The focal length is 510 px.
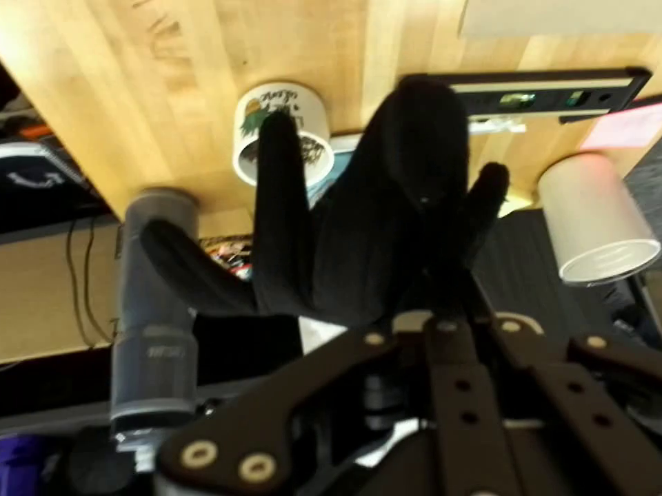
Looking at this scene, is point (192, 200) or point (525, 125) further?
point (192, 200)

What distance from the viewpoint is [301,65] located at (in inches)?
15.70

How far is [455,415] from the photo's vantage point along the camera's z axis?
86 mm

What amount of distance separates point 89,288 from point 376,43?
0.802 metres

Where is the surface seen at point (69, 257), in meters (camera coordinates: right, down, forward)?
(-0.513, 0.018, 1.028)

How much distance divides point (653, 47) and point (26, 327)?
1.058 metres

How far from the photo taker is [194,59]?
0.382 meters

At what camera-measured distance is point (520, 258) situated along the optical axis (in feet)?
2.410

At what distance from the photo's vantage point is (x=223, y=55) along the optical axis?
38.1 cm

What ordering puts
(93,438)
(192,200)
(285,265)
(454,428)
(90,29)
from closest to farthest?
1. (454,428)
2. (285,265)
3. (90,29)
4. (192,200)
5. (93,438)

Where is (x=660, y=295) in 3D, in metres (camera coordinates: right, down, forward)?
(1.791, 0.257, 2.649)

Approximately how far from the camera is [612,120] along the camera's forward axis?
508mm

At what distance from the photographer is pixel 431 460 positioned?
0.083 m

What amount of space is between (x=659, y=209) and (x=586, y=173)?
2061 mm

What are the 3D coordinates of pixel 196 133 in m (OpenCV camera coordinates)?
(-0.119, -0.102, 0.456)

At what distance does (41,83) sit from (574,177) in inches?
19.75

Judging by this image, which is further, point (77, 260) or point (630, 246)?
point (77, 260)

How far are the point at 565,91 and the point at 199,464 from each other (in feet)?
1.507

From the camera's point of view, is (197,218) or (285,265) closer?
(285,265)

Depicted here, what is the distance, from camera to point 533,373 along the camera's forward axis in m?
0.099

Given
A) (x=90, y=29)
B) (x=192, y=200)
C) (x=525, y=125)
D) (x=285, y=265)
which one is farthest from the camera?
(x=192, y=200)

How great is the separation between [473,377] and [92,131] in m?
0.430

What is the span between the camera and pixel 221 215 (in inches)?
23.01
